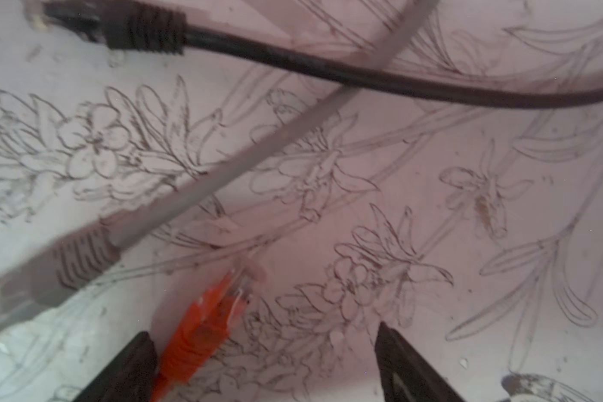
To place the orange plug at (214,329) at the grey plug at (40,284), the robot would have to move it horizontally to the left in the image.
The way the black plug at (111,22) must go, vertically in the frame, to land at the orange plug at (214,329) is down.
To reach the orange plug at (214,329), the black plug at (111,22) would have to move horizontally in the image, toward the right.
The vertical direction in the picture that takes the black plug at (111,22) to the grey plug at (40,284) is down.
